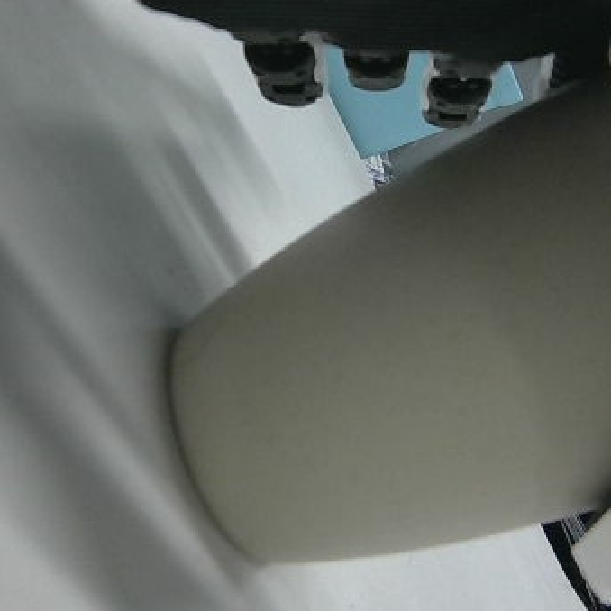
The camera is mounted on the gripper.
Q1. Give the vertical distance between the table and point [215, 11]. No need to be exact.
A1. around 2 in

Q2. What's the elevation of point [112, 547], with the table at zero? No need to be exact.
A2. around 0 in

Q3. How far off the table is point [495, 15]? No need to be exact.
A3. around 3 in

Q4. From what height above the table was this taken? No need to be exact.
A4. around 3 in

